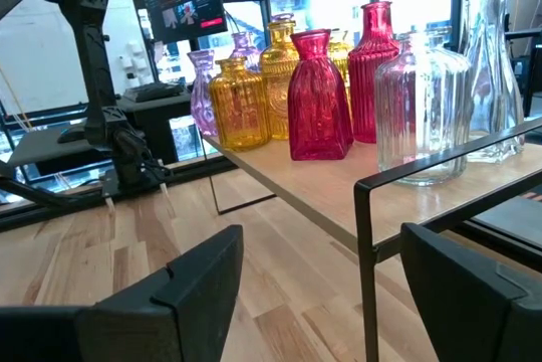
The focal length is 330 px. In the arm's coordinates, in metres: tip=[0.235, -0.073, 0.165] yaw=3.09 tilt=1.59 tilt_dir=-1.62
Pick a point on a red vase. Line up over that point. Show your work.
Red vase: pixel (320, 135)
Spot straight below the gripper: below the image
Error right in the image: about 0.013 m
Error up in the image: about 0.195 m
Image right, in the arm's axes = (cos(yaw), sin(yaw)) = (cos(3.09), sin(3.09)) = (-0.999, 0.052)
Image up, in the arm's axes = (-sin(yaw), cos(yaw)) = (-0.052, -0.999)
Move = error right * image right + error up * image up = 0.013 * (-0.999, 0.052) + 0.195 * (-0.052, -0.999) = (-0.023, -0.194) m
Target = tip + move = (0.235, -0.073) + (-0.023, -0.194) = (0.212, -0.267) m
Length of the move = sqrt((-0.023)^2 + (-0.194)^2) = 0.195 m
Already lined up (within 0.02 m)? 0.195 >= 0.02, so no
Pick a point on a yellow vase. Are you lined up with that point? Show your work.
Yellow vase: pixel (236, 86)
Spot straight below the gripper: below the image
Error right in the image: about -0.066 m
Error up in the image: about 0.259 m
Image right, in the arm's axes = (cos(yaw), sin(yaw)) = (cos(3.09), sin(3.09)) = (-0.999, 0.052)
Image up, in the arm's axes = (-sin(yaw), cos(yaw)) = (-0.052, -0.999)
Move = error right * image right + error up * image up = -0.066 * (-0.999, 0.052) + 0.259 * (-0.052, -0.999) = (0.052, -0.262) m
Target = tip + move = (0.235, -0.073) + (0.052, -0.262) = (0.287, -0.335) m
Length of the move = sqrt(0.052^2 + (-0.262)^2) = 0.267 m
Lined up (within 0.02 m)? 0.267 >= 0.02, so no
